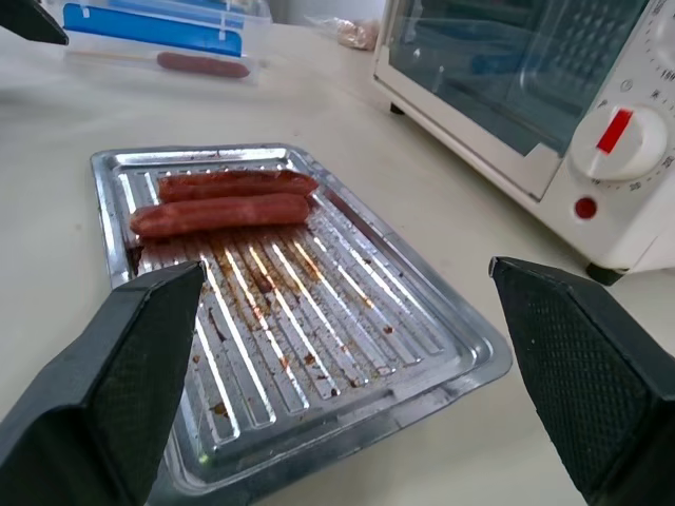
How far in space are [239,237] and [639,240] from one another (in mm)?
223

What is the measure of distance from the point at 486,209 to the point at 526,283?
0.260 m

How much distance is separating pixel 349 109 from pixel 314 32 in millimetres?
458

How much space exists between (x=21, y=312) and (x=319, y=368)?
12.7 centimetres

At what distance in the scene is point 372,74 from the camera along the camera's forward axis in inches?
18.65

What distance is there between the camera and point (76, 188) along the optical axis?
0.252 meters

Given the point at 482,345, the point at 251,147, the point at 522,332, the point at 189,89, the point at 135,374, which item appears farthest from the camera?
the point at 189,89

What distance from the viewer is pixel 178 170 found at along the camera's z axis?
0.277 m

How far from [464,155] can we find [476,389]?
0.225 meters

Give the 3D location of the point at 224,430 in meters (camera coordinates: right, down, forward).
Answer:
(-0.036, 0.061, 0.141)

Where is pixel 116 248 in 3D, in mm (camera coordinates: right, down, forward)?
(-104, -2, 203)

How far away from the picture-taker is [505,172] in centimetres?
30.6

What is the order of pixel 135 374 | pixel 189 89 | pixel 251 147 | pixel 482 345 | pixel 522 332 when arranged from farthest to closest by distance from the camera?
1. pixel 189 89
2. pixel 251 147
3. pixel 482 345
4. pixel 522 332
5. pixel 135 374

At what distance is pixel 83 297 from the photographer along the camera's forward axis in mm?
187

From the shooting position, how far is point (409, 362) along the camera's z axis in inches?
7.01

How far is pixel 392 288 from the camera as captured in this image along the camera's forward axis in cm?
21.9

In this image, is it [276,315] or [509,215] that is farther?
[509,215]

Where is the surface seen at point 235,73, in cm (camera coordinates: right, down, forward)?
(-10.8, -20.5, 47.7)

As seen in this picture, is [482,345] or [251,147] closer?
[482,345]

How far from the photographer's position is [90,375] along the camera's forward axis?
0.057 metres

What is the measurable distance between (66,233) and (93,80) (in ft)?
0.862

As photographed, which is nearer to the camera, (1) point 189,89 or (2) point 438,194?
(2) point 438,194

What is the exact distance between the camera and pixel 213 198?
23.4 centimetres
